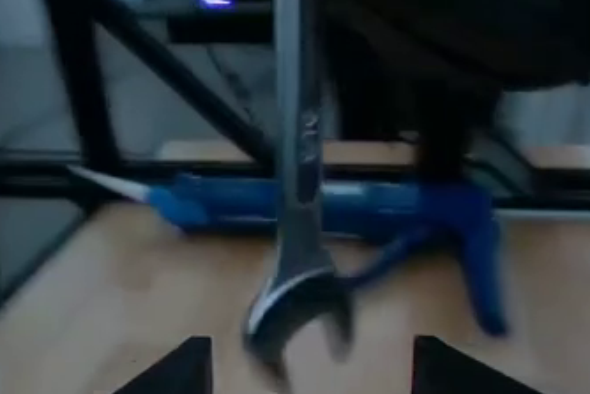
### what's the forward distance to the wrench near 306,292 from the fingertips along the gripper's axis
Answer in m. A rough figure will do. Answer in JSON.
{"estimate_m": 0.01}

